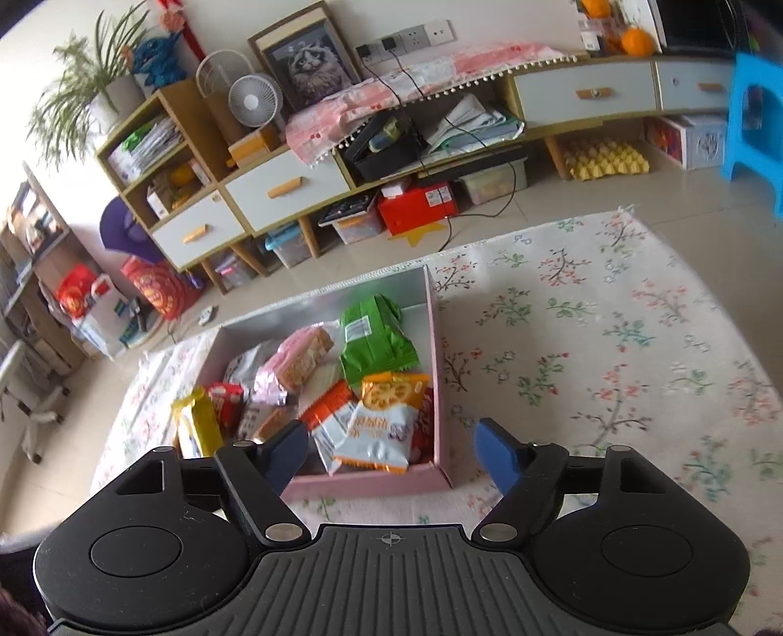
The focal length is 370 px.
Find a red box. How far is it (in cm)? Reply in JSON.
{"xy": [422, 206], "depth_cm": 104.7}
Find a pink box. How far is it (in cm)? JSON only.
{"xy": [409, 288], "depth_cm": 34.7}
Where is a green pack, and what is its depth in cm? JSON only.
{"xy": [376, 343], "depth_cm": 26.9}
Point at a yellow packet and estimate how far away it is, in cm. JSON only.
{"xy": [199, 436], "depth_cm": 26.8}
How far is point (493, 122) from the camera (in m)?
0.84
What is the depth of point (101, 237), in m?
1.04
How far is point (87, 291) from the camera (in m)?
1.29
